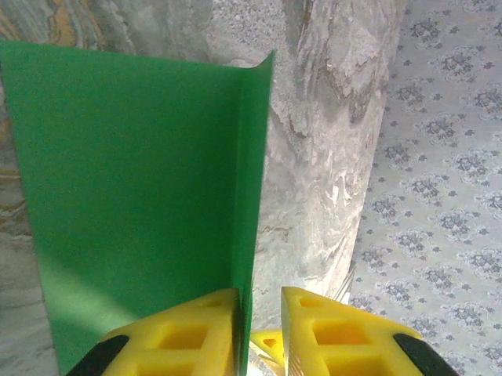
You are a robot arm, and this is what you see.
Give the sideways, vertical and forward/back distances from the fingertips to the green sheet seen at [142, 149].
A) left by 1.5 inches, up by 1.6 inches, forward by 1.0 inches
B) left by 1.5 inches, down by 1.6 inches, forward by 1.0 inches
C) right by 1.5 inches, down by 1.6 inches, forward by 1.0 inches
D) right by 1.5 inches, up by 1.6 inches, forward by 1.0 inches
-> A
